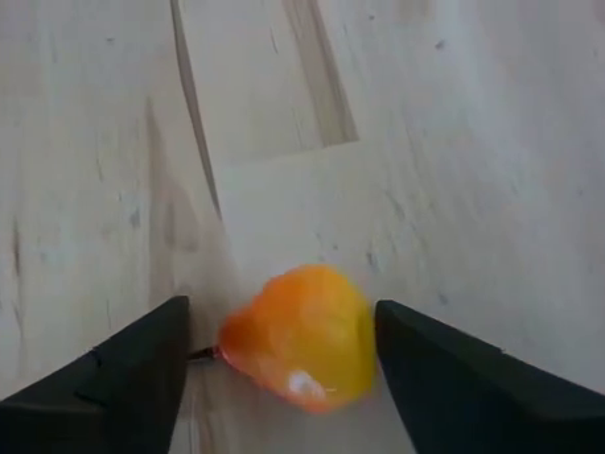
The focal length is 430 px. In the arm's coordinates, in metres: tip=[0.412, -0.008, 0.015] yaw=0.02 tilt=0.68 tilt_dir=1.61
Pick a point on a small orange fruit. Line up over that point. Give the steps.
Small orange fruit: at (300, 335)
Where the gripper would land: (285, 315)
Error right in the image ~ 0.002 m
Error up in the image ~ -0.008 m
Image right, in the arm's axes = (cos(yaw), sin(yaw)) = (cos(0.02), sin(0.02)) = (1.000, 0.020)
Image up, in the arm's axes = (-sin(yaw), cos(yaw)) = (-0.020, 1.000)
Move = error right * image right + error up * image up = 0.002 * (1.000, 0.020) + (-0.008) * (-0.020, 1.000) = (0.002, -0.008) m
Target = tip + move = (0.412, -0.008) + (0.002, -0.008) = (0.414, -0.016) m
Distance to move = sqrt(0.002**2 + (-0.008)**2) = 0.008 m
Lined up already (within 0.02 m)? 0.008 < 0.02, so yes
